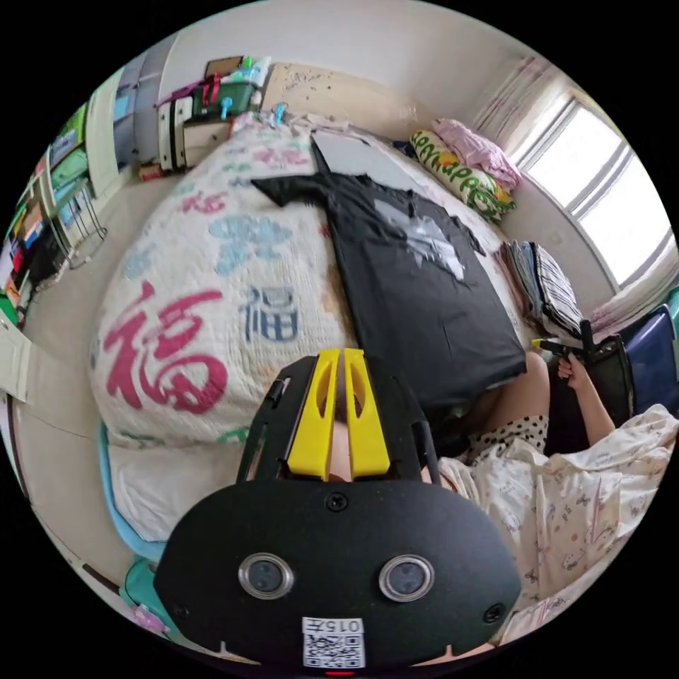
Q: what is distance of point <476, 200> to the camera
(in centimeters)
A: About 113.6 cm.
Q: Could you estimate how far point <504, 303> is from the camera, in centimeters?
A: About 60.4 cm.
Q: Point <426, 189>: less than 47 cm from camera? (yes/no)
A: No.
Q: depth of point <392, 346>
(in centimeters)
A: About 33.3 cm.
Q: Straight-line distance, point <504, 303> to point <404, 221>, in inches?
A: About 19.4 in.
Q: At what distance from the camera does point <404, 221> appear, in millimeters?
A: About 526 mm.
